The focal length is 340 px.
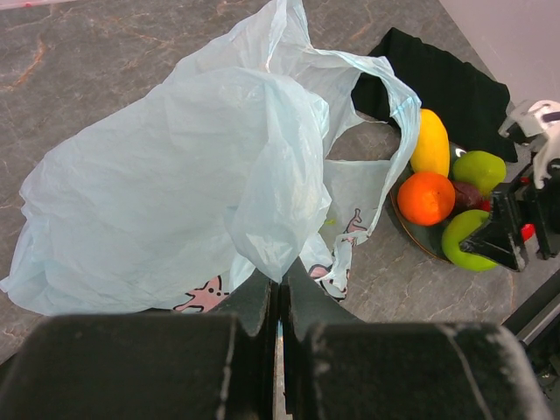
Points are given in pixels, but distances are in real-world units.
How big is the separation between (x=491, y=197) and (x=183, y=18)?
490 millimetres

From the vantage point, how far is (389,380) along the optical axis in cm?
3.0

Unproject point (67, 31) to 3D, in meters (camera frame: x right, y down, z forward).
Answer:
(-0.291, -0.242, 0.455)

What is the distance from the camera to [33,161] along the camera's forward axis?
391mm

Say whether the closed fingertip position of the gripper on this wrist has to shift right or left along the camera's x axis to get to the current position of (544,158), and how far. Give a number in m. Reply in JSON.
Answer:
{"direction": "right", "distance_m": 0.237}

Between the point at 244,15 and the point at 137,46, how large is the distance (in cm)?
18.5

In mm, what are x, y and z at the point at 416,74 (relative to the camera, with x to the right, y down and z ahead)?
(226, -235, 586)

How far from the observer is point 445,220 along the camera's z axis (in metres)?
0.508

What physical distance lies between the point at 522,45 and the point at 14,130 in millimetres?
872

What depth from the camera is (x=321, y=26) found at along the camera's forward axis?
0.602 metres

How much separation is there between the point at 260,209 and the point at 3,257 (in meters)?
0.381

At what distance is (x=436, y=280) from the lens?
1.648ft

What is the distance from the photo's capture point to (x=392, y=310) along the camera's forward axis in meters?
0.466

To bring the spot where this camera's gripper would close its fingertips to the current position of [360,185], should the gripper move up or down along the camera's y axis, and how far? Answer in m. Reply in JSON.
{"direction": "up", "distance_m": 0.051}

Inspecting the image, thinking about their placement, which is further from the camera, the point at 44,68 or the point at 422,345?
the point at 44,68

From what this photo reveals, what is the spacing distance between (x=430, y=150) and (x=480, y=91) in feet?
0.811

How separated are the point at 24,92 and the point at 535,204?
0.578 metres

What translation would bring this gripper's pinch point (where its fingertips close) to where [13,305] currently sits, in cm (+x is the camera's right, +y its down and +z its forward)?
(-27.1, 7.6, 19.1)

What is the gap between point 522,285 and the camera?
1.803ft

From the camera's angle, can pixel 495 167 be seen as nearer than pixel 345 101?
No

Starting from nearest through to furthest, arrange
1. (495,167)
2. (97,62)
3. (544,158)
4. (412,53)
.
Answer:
1. (544,158)
2. (97,62)
3. (495,167)
4. (412,53)

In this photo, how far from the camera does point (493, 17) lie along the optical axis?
701mm

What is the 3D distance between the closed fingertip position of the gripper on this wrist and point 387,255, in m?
0.375

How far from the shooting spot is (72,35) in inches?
17.91

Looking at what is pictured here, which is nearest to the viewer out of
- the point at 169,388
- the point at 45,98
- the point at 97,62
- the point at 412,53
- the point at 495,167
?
the point at 169,388

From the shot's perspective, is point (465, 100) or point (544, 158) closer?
point (544, 158)

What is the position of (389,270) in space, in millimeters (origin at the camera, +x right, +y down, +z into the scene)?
(148, 84, 485)
